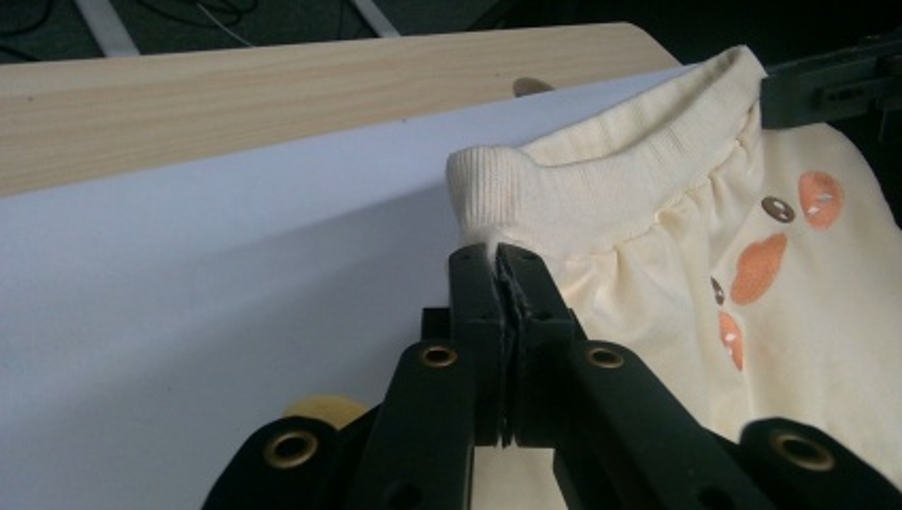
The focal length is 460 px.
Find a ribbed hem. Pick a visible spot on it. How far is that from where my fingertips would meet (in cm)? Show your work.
Where the fingertips would meet: at (490, 285), depth: about 11.4 cm
Ribbed hem: at (562, 196), depth: about 15.5 cm
Ahead = object depth - fingertip depth = 15.5 - 11.4 = 4.1 cm
Right of the fingertips: about 2.8 cm
Down from the fingertips: about -2.7 cm
Distance = sqrt(ahead^2 + right^2 + down^2) = sqrt(4.1^2 + 2.8^2 + (-2.7)^2) = 5.7 cm
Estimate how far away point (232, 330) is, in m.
0.168
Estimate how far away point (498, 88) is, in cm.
35.5
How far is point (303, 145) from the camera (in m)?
0.228
